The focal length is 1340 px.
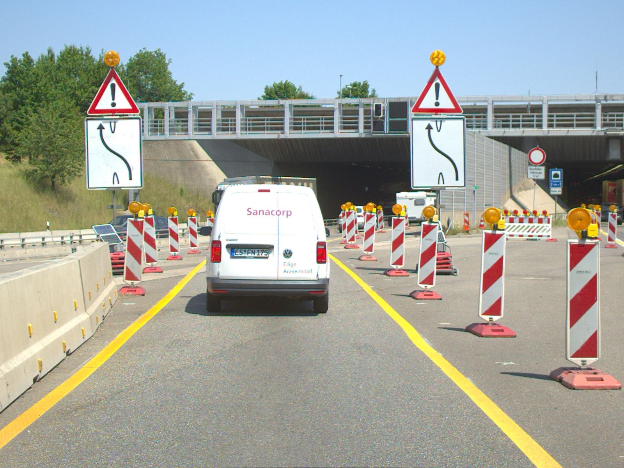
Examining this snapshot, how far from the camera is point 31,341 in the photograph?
1113 cm

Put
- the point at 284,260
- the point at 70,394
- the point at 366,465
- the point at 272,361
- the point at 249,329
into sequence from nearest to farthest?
the point at 366,465
the point at 70,394
the point at 272,361
the point at 249,329
the point at 284,260

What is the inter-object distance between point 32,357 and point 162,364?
7.04 feet

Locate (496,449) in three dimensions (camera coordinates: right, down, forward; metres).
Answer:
(1.19, 1.38, 8.65)

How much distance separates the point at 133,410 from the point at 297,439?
6.10 ft

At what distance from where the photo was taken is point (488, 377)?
12.4 m

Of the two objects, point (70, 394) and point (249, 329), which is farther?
point (249, 329)

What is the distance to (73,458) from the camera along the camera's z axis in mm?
8249

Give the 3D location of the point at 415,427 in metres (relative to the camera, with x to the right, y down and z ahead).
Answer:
(0.74, 1.37, 9.51)

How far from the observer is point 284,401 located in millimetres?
10788

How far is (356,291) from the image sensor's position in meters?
23.9

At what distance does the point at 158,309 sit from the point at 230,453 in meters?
11.4

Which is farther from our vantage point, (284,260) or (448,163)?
(448,163)

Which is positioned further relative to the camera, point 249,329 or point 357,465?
point 249,329

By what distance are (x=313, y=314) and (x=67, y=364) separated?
23.2 feet

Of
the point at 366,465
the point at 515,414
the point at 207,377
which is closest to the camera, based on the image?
the point at 366,465

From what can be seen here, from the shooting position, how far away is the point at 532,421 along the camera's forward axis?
9750 mm

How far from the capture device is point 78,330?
44.7ft

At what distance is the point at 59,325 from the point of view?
1275 centimetres

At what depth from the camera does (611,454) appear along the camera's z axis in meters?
8.46

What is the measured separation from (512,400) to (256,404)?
6.94 ft

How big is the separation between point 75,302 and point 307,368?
8.83 feet

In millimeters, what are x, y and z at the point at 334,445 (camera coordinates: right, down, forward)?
(147, 1367, 8708)
